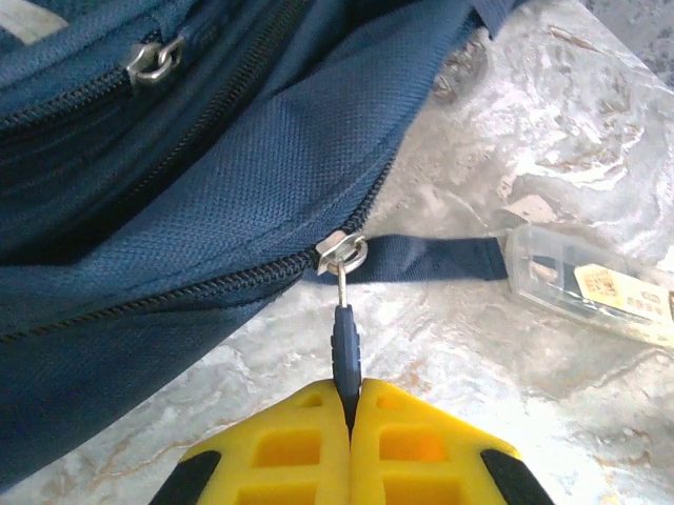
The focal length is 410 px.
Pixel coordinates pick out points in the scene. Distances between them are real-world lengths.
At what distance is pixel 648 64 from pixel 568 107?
5.28 inches

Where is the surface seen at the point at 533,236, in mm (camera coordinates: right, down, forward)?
(103, -9, 222)

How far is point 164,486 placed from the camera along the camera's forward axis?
0.055 metres

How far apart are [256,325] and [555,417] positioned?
15.3cm

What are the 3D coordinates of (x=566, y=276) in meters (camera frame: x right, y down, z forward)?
(0.117, 0.012, 0.215)

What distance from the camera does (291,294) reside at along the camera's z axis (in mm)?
187

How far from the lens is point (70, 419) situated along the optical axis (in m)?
0.130

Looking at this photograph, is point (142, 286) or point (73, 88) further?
point (73, 88)

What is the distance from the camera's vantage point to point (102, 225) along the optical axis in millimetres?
158

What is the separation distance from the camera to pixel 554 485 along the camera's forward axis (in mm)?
189

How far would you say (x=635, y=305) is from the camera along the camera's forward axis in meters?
0.221

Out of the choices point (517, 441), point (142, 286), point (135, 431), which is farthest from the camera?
point (517, 441)

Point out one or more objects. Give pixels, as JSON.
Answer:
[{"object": "clear plastic case", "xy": [590, 284]}, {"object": "metal slider", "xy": [343, 251]}, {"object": "bag", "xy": [211, 189]}]

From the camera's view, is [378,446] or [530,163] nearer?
[378,446]

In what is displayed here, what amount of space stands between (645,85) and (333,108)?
347mm

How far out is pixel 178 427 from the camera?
154 mm

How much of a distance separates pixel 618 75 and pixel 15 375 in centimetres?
43.1

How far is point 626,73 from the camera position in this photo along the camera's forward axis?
0.342 m
